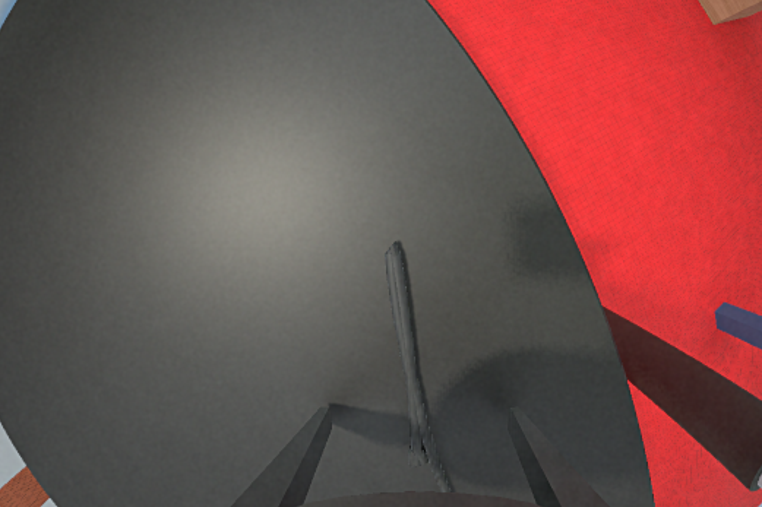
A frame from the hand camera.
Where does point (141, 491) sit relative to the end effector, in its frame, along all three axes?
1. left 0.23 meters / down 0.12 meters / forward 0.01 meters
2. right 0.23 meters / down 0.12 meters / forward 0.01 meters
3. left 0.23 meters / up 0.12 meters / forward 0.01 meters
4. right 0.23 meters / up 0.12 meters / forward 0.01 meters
1. left 0.23 meters / down 0.12 meters / forward 0.01 meters

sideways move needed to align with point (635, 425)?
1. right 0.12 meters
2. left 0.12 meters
1. right 0.12 meters

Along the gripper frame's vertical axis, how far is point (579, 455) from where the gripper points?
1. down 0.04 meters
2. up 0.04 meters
1. down 0.04 meters

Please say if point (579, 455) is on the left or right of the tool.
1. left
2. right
2. right

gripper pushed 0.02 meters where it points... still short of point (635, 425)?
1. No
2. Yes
1. No

